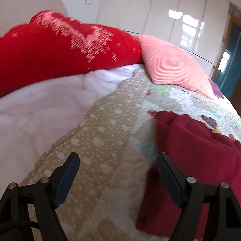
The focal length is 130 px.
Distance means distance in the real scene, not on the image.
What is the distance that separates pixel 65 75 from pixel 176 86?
42.5 centimetres

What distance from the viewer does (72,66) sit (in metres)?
0.315

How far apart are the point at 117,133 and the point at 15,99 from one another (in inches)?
9.63

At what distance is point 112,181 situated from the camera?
14.5 centimetres

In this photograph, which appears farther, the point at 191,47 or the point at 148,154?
the point at 191,47

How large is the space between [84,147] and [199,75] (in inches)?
23.43

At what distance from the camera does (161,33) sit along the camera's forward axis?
5.064 ft

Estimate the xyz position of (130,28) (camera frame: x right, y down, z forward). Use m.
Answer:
(0.166, -1.489, 1.635)

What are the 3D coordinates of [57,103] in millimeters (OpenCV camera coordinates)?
(-129, -34, 234)

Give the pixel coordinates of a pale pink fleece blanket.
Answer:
(5, 130)

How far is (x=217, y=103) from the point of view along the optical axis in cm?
52.6

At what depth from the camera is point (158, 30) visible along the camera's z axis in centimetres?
152.4

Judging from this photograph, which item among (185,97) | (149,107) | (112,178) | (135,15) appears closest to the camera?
(112,178)

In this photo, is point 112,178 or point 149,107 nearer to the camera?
point 112,178

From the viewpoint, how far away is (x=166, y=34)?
4.994ft

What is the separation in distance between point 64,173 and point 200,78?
0.645 meters

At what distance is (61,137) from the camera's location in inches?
6.89

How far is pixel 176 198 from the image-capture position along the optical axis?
0.211 feet

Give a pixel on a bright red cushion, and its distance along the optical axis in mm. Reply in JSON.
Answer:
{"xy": [37, 52], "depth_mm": 217}

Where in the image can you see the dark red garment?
(211, 167)

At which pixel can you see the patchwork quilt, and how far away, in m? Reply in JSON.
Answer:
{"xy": [102, 130], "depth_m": 0.210}
